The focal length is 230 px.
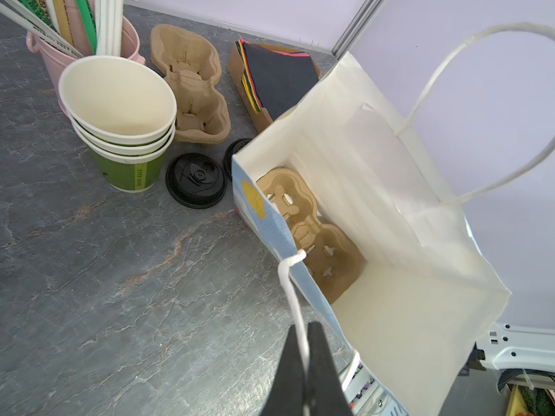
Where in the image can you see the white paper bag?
(378, 180)

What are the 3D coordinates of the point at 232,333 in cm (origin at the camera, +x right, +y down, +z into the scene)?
(-6.1, 16.5, 33.9)

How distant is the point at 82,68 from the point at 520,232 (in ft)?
2.744

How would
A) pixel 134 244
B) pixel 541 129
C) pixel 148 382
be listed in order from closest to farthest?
pixel 148 382, pixel 134 244, pixel 541 129

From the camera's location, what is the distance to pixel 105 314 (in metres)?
0.291

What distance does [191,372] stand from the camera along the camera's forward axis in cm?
30.5

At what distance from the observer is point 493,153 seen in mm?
521

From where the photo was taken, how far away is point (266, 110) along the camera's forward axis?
0.443 meters

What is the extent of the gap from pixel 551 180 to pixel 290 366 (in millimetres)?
714

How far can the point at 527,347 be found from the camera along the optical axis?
11.39 inches

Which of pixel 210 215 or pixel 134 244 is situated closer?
pixel 134 244

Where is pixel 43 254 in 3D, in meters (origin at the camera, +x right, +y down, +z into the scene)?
(-0.256, 0.048, 0.288)

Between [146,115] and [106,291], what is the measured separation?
199mm

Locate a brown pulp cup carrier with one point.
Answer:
[309, 231]

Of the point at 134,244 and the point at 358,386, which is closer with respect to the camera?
the point at 134,244

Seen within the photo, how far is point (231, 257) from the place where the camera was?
375mm

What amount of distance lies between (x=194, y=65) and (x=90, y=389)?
1.530ft

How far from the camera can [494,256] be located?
563mm

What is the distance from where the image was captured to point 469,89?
53.3cm
